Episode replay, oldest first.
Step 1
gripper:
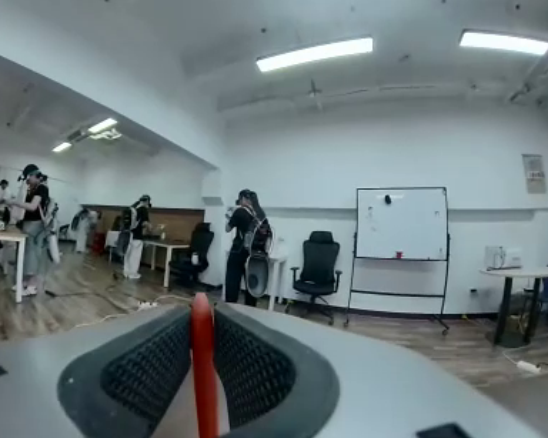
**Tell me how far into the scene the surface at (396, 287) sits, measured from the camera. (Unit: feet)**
9.5 ft

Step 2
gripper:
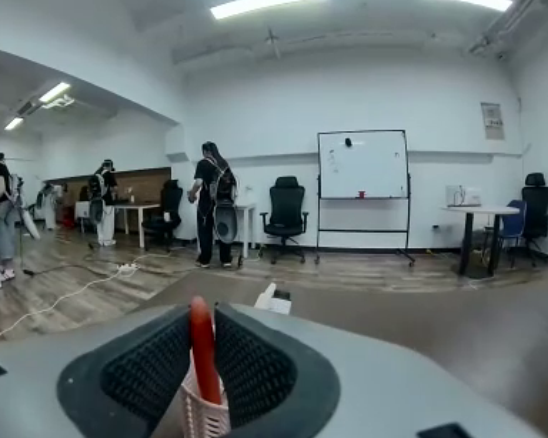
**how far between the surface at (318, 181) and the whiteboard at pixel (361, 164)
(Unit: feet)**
2.1 ft

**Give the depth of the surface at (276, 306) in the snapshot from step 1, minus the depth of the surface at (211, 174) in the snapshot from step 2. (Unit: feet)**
2.9 ft

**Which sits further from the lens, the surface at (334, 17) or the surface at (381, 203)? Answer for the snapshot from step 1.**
The surface at (381, 203)

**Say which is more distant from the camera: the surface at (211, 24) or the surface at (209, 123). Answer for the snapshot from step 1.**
The surface at (209, 123)

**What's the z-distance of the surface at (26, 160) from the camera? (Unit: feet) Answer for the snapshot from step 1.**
10.4 ft

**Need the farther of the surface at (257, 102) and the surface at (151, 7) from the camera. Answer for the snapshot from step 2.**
The surface at (257, 102)

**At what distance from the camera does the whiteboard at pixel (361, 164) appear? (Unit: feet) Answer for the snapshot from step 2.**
9.7 ft

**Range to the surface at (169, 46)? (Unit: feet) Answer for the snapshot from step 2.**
8.2 ft

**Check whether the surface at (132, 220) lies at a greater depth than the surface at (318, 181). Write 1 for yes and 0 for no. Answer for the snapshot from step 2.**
1

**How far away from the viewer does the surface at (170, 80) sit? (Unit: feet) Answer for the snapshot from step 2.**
9.1 ft

